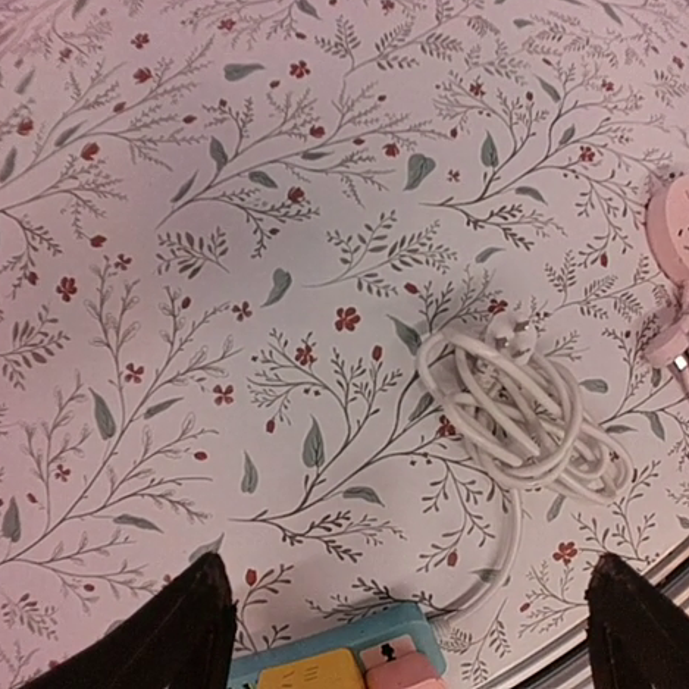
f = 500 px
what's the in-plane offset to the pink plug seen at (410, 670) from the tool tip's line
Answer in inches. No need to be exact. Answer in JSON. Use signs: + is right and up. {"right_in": 0, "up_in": -8}
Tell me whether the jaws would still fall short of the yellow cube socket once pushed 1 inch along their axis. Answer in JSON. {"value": true}
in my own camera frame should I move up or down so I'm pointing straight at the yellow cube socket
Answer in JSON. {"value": "down"}
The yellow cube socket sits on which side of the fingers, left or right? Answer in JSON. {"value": "left"}
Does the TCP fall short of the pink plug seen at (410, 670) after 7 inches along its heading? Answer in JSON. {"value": false}
